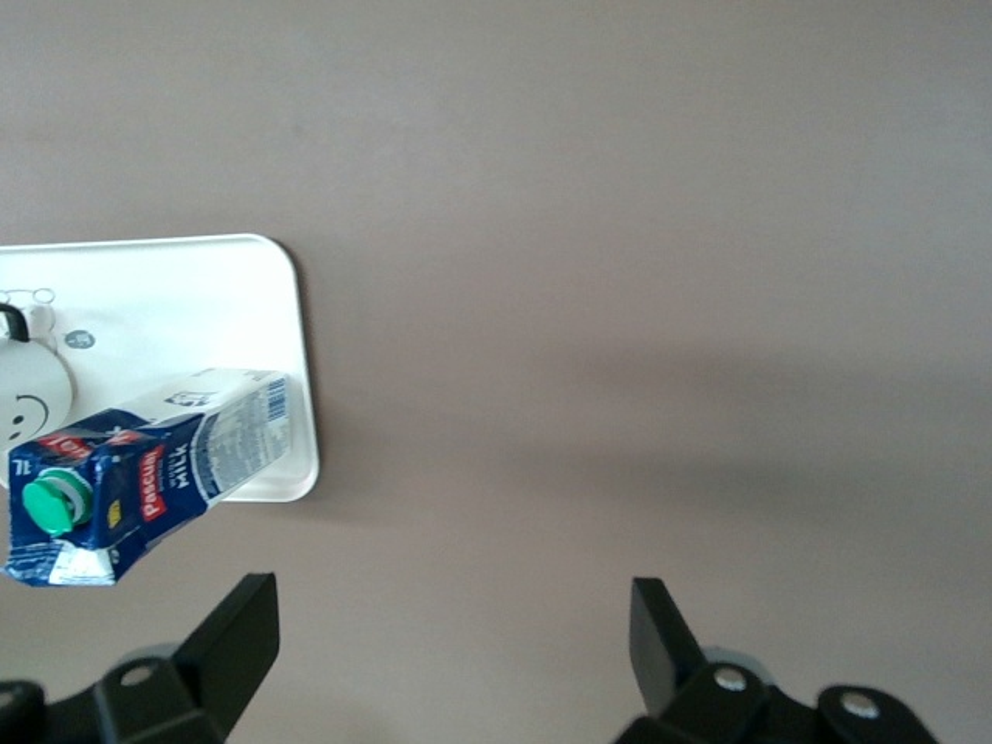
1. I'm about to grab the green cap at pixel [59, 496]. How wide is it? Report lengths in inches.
That'd be about 1.2 in.
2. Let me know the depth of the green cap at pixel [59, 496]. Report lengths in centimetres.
29.8 cm or so.
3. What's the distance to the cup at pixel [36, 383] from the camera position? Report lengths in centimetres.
The camera is 47.5 cm from the cup at pixel [36, 383].
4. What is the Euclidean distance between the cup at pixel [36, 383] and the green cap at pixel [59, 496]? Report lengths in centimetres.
That's roughly 23.8 cm.
